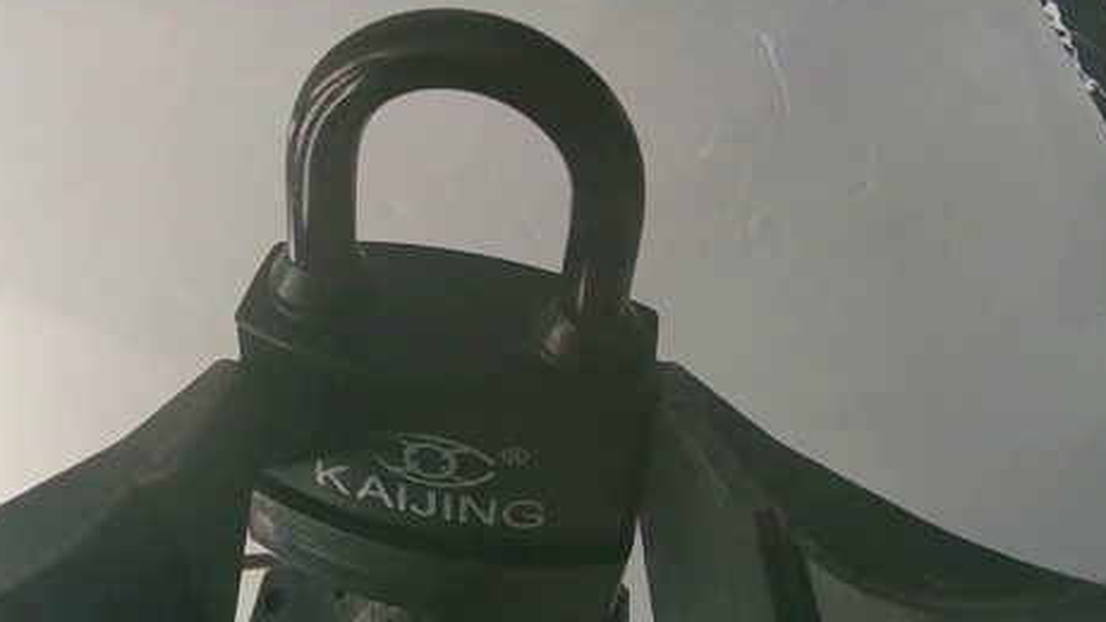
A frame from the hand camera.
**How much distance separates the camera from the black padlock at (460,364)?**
approximately 131 mm

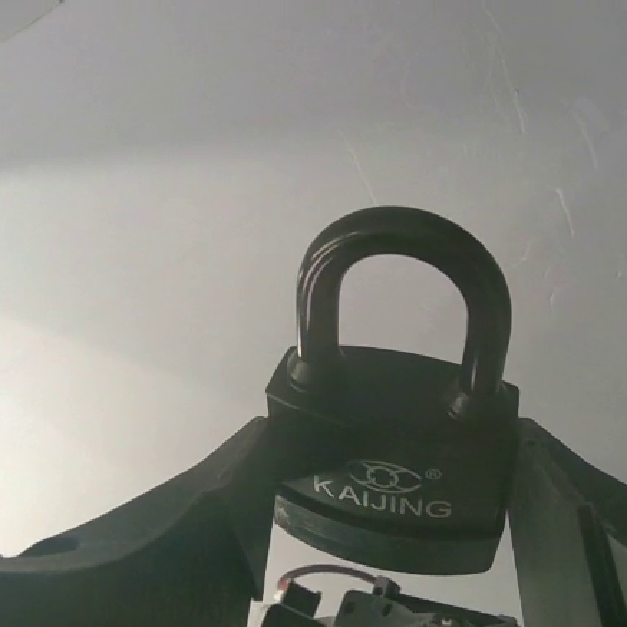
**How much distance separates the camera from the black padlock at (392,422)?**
approximately 129 mm

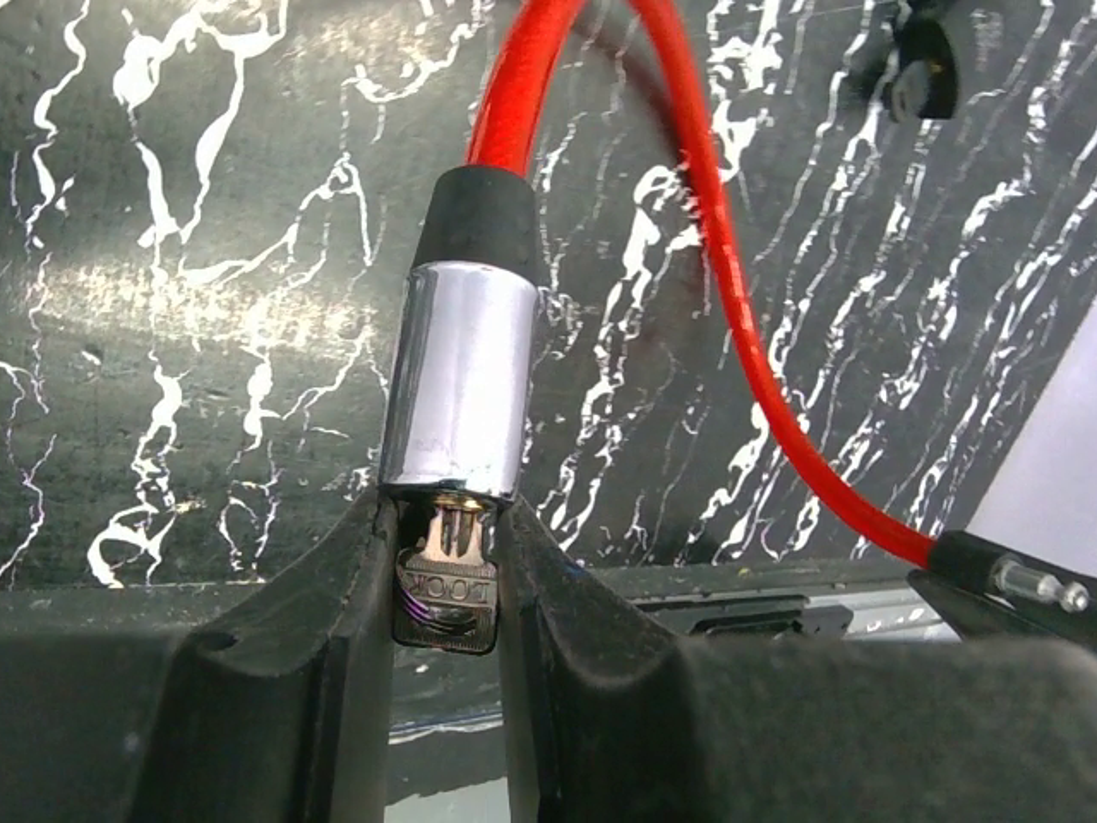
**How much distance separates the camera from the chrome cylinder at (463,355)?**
approximately 121 mm

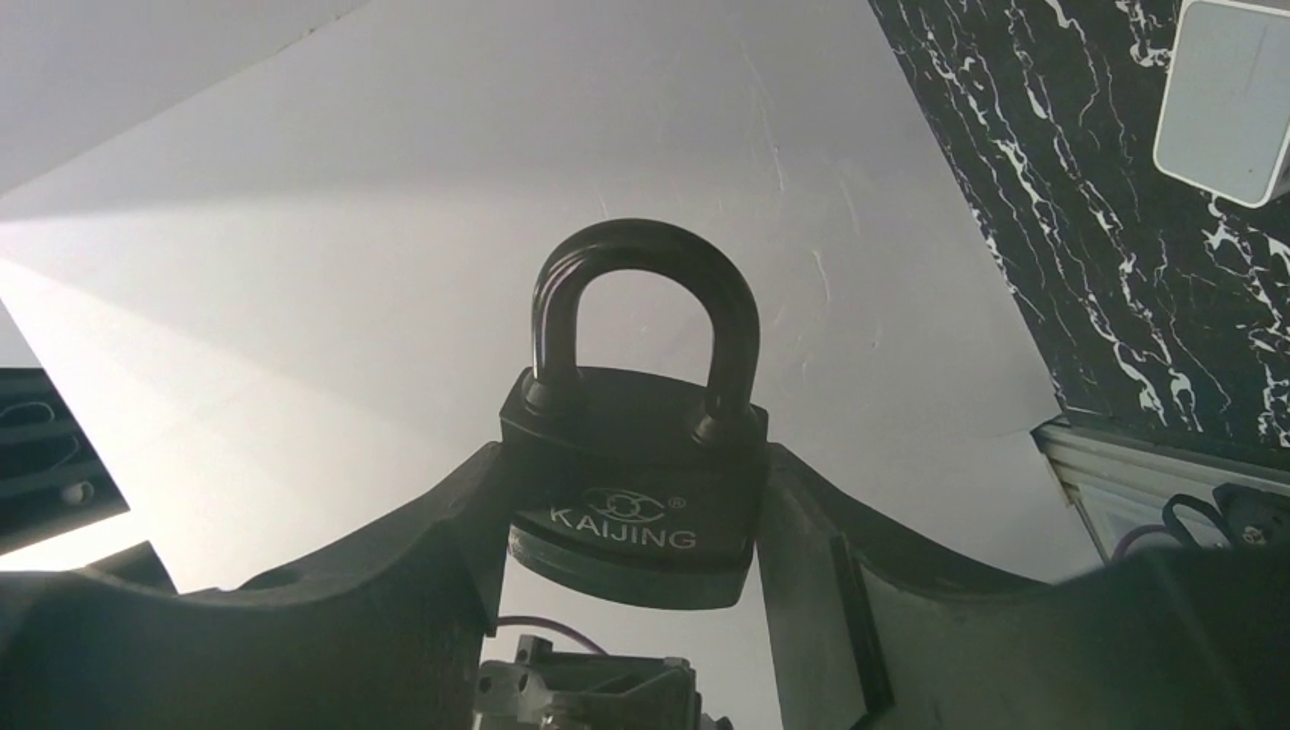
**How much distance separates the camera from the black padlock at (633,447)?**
approximately 129 mm

